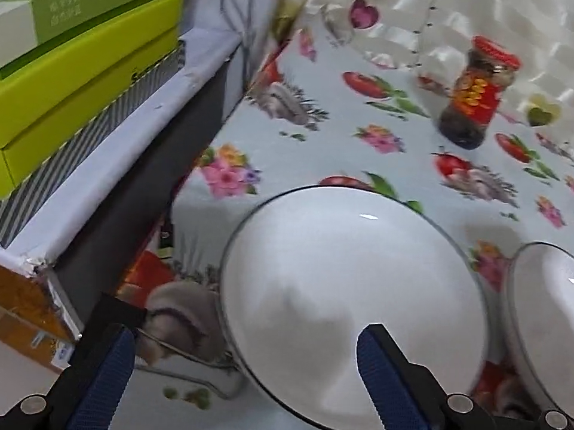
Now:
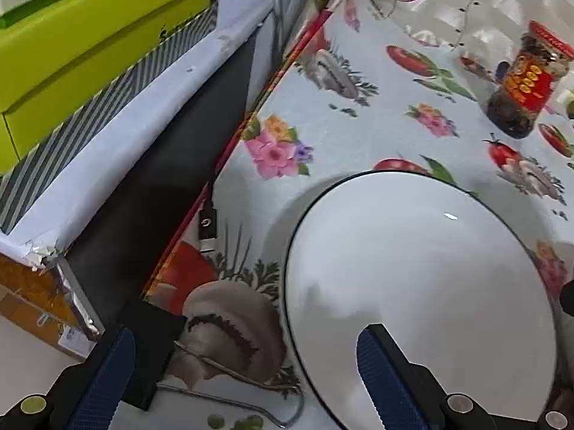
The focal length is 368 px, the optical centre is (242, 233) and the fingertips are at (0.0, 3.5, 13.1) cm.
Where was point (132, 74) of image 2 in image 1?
[108, 112]
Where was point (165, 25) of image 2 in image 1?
[135, 68]
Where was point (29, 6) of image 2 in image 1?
[20, 60]
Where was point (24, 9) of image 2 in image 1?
[16, 63]
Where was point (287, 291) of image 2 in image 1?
[231, 289]
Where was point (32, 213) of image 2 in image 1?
[26, 231]
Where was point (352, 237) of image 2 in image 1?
[289, 243]
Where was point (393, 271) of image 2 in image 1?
[328, 272]
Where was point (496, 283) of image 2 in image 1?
[427, 280]
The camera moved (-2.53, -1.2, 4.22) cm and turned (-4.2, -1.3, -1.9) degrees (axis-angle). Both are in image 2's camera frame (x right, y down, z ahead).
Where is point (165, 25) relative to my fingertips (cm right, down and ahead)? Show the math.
Same point in image 1: (135, 68)
Lens distortion: too large to triangulate
Depth by eye ≈ 27.2 cm
Right of the camera ≈ -6.6 cm
Down from the camera ≈ -17.8 cm
From the fingertips = (right, down, depth) - fingertips = (-6.6, -17.8, 27.2) - (0.0, 3.5, 13.1) = (-6.6, -21.3, 14.1) cm
Between the fingers? no
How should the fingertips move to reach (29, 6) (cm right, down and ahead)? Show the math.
Same point in image 1: (20, 60)
Lens distortion: too large to triangulate
Depth by eye ≈ 14.6 cm
Right of the camera ≈ -11.5 cm
Down from the camera ≈ -12.4 cm
From the fingertips = (right, down, depth) - fingertips = (-11.5, -12.4, 14.6) - (0.0, 3.5, 13.1) = (-11.5, -15.9, 1.5) cm
Between the fingers? no
